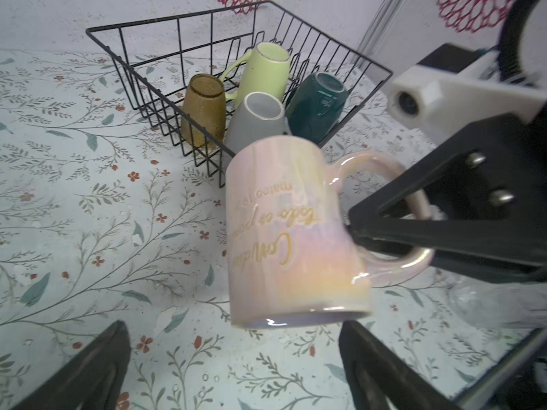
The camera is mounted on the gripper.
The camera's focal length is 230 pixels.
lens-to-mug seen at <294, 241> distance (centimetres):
12.7
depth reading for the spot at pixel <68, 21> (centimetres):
39.4
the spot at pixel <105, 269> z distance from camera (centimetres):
23.8
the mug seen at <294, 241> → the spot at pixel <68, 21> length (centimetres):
61.5
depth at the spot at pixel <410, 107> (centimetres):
19.2
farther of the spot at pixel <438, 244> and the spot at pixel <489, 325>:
spot at pixel <489, 325>
